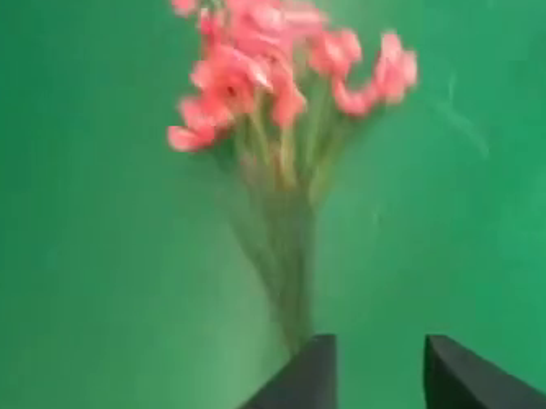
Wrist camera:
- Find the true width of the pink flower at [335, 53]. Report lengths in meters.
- 0.034 m
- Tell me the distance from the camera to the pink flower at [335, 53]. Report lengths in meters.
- 0.352 m
